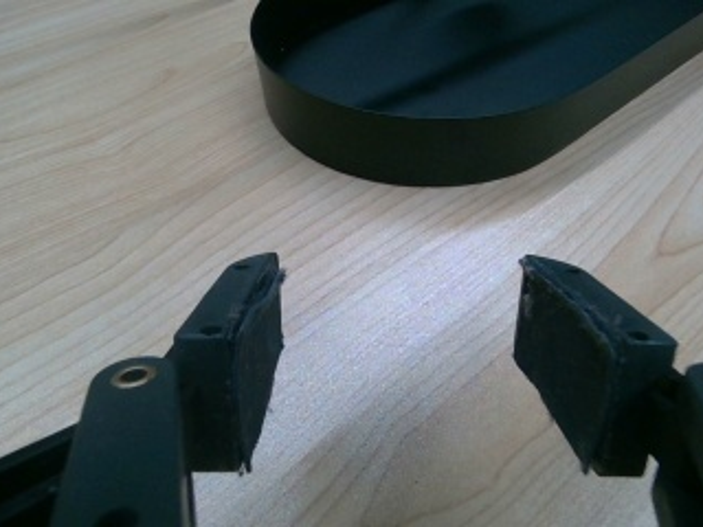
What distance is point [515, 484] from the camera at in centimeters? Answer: 11.6
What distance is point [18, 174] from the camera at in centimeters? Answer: 19.7
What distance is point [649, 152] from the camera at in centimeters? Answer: 18.9
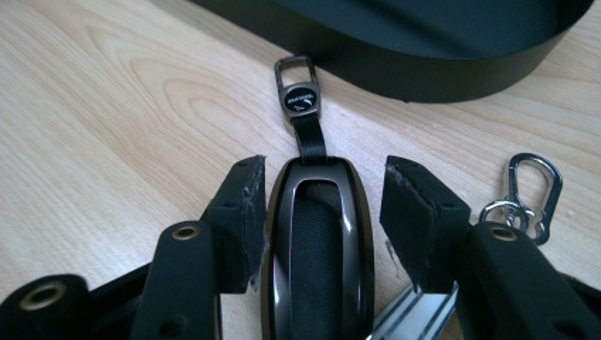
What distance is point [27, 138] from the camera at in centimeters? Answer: 16.1
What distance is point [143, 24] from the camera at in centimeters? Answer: 19.3
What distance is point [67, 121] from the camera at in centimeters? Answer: 16.4
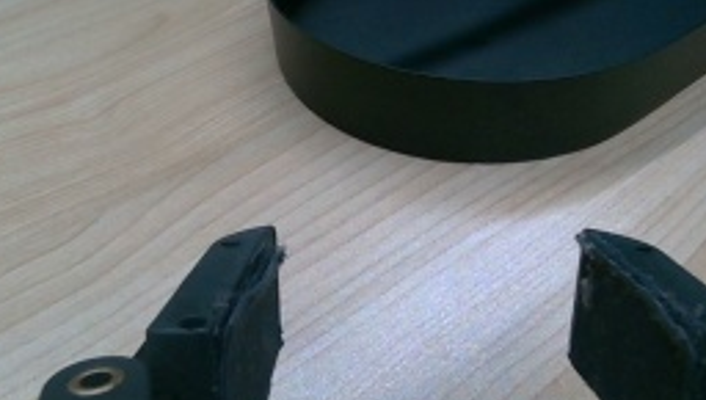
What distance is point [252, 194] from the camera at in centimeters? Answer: 18.2
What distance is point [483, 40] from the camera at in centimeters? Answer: 22.8
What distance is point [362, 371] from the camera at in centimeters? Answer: 14.0
